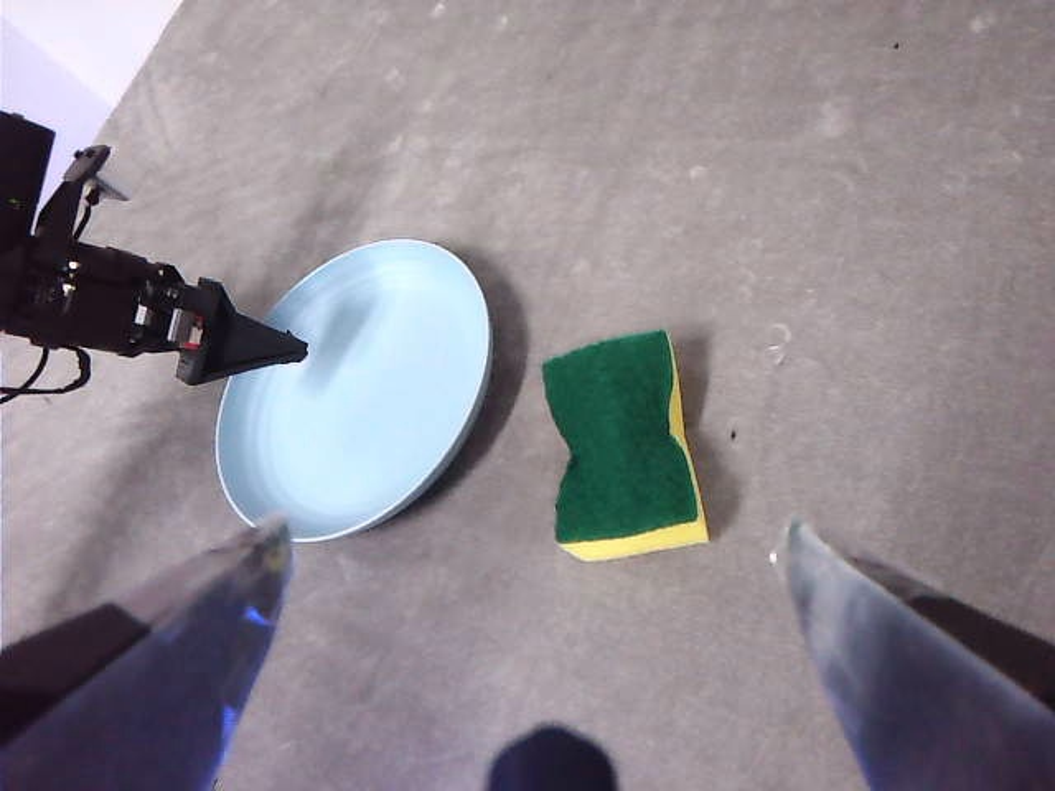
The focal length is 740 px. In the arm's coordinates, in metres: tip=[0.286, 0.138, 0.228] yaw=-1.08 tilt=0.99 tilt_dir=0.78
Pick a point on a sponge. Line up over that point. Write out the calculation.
Sponge: at (623, 440)
Going straight down, the gripper lands at: (748, 720)
Error right in the image ≈ -0.034 m
Error up in the image ≈ 0.116 m
Image right, in the arm's axes = (cos(yaw), sin(yaw)) = (cos(-1.08), sin(-1.08)) = (0.471, -0.882)
Image up, in the arm's axes = (-sin(yaw), cos(yaw)) = (0.882, 0.471)
Move = error right × image right + error up × image up = -0.034 × (0.471, -0.882) + 0.116 × (0.882, 0.471) = (0.086, 0.085) m
New position = tip + move = (0.286, 0.138) + (0.086, 0.085) = (0.372, 0.223) m
Length of the move = √(0.086² + 0.085²) = 0.121 m
Lined up before the move (within 0.02 m)? 0.121 ≥ 0.02, so no
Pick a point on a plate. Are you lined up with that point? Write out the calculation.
Plate: at (356, 396)
Going straight down, the gripper lands at: (748, 720)
Error right in the image ≈ -0.216 m
Error up in the image ≈ 0.200 m
Image right, in the arm's axes = (cos(yaw), sin(yaw)) = (cos(-1.08), sin(-1.08)) = (0.471, -0.882)
Image up, in the arm's axes = (-sin(yaw), cos(yaw)) = (0.882, 0.471)
Move = error right × image right + error up × image up = -0.216 × (0.471, -0.882) + 0.200 × (0.882, 0.471) = (0.075, 0.285) m
New position = tip + move = (0.286, 0.138) + (0.075, 0.285) = (0.361, 0.423) m
Length of the move = √(0.075² + 0.285²) = 0.295 m
Lined up (within 0.02 m)? 0.295 ≥ 0.02, so no
